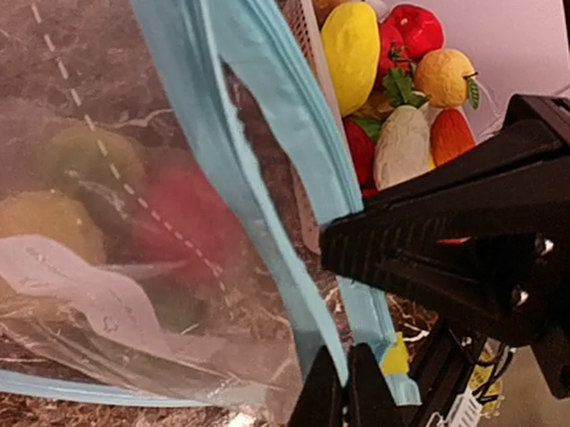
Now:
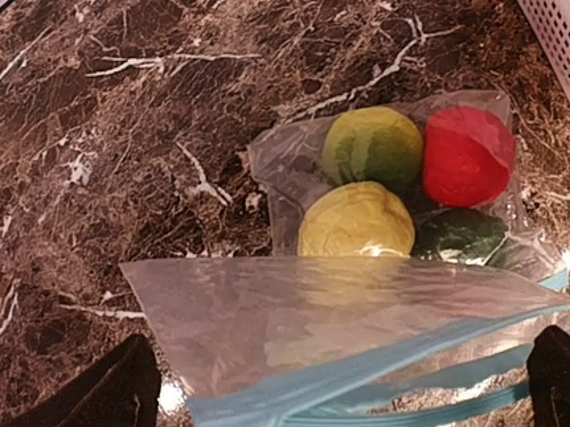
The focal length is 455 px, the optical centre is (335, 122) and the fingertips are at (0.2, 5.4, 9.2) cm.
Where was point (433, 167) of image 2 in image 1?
[146, 217]
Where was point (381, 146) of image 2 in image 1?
[103, 166]
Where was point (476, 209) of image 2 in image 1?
[178, 284]
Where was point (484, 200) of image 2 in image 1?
[189, 276]
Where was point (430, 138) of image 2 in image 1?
[153, 186]
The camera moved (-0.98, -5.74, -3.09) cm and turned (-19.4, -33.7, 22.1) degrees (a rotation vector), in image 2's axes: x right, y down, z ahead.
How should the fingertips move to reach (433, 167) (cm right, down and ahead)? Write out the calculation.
Same point in image 1: (146, 217)
Lens distortion: too large to triangulate
Depth: about 30.3 cm
Right of the camera: about 6.7 cm
Down from the camera: about 3.1 cm
From the fingertips = (right, down, depth) - fingertips = (6.7, 3.1, 30.3) - (0.2, 5.4, 9.2) = (6.5, -2.3, 21.1) cm
Between the fingers? no
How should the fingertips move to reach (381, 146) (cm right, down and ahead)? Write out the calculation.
Same point in image 1: (103, 166)
Lens distortion: too large to triangulate
Depth: about 29.8 cm
Right of the camera = (x - centre x) * depth / focal length = (381 - 335) * 29.8 / 455 = 3.0 cm
Down from the camera = (y - centre y) * depth / focal length = (146 - 122) * 29.8 / 455 = 1.6 cm
From the fingertips = (right, down, depth) - fingertips = (3.0, 1.6, 29.8) - (0.2, 5.4, 9.2) = (2.8, -3.8, 20.6) cm
Between the fingers? no
